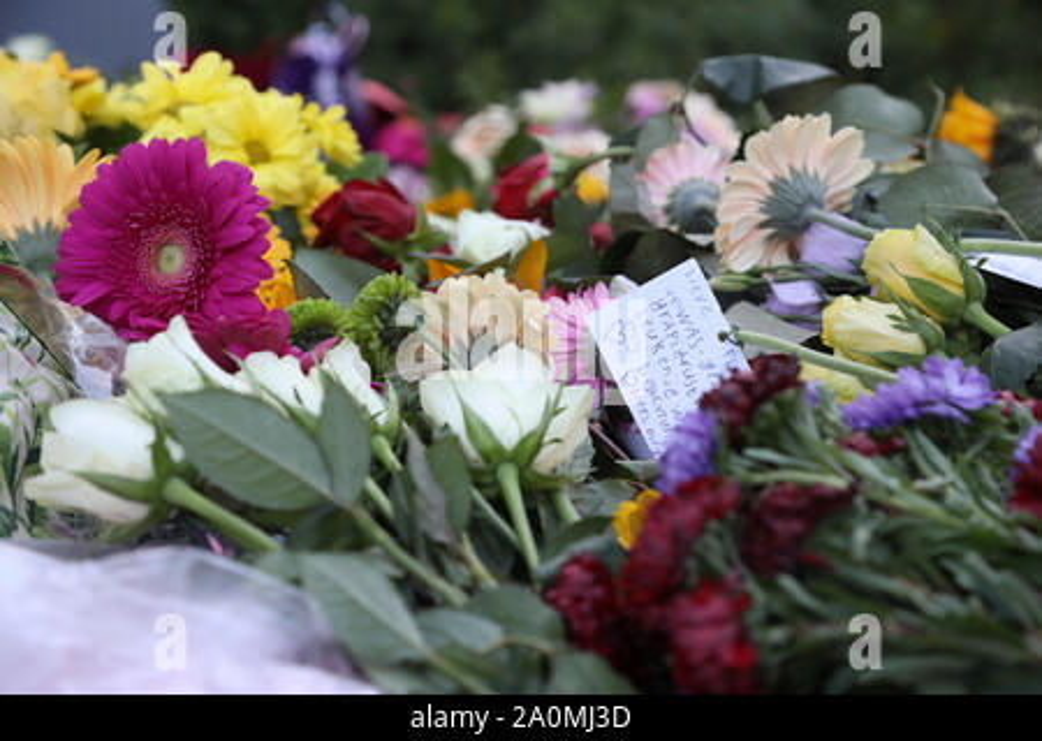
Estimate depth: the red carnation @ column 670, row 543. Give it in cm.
About 57.3 centimetres.
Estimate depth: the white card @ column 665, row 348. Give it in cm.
About 76.5 centimetres.
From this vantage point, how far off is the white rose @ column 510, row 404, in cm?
About 66.7 centimetres.
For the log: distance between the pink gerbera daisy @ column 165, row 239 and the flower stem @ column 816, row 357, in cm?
About 29.9 centimetres.
